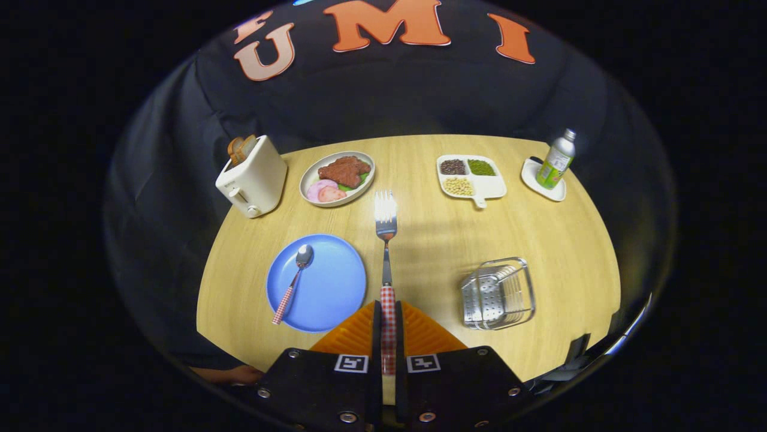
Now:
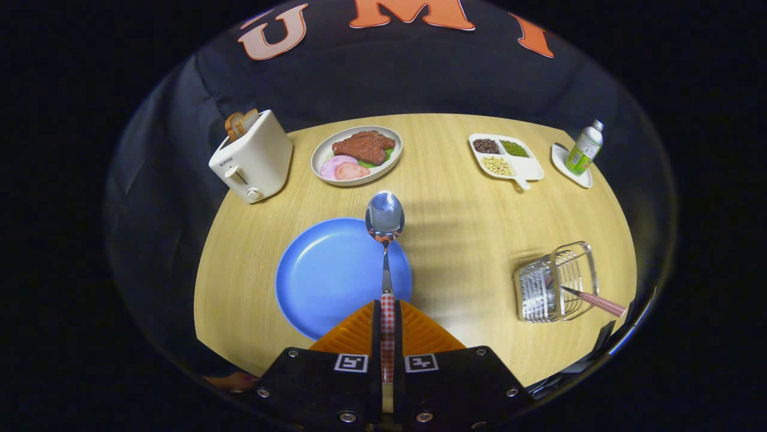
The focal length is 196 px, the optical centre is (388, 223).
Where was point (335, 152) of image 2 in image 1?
[320, 176]
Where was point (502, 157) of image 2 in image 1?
[465, 177]
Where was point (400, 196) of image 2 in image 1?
[369, 216]
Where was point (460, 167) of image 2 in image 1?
[424, 189]
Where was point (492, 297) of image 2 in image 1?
[438, 304]
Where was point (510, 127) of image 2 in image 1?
[484, 144]
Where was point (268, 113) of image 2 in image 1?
[264, 138]
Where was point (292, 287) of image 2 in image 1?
[280, 291]
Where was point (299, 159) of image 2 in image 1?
[292, 180]
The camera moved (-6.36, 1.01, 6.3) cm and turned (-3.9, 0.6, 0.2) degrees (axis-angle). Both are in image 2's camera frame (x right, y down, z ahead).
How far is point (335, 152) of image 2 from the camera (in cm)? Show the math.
Match in image 1: (320, 176)
Lens distortion: too large to triangulate
Depth by eye: about 38.9 cm
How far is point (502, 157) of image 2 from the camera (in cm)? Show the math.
Match in image 1: (465, 177)
Lens distortion: too large to triangulate
Depth by eye: about 32.9 cm
